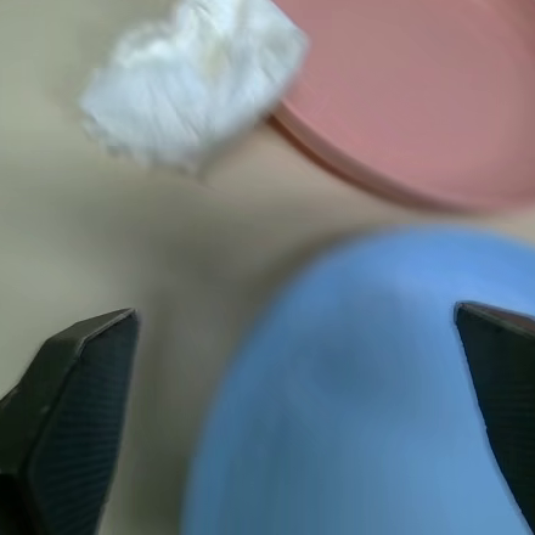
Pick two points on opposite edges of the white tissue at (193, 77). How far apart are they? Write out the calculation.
Actual size ≈ 4.7 cm
Opposite edges: (151, 24), (238, 134)
Size in the image = √((238 - 151)² + (134 - 24)²) = 140 px
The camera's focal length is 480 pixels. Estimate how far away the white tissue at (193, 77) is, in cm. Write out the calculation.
Distance = focal length × actual size / size in the image = 480 × 4.7 / 140 = 16.1 cm
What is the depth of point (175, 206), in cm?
17.0
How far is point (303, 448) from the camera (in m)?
0.137
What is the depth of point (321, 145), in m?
0.181
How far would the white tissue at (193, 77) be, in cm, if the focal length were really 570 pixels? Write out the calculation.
Distance = focal length × actual size / size in the image = 570 × 4.7 / 140 = 19.1 cm
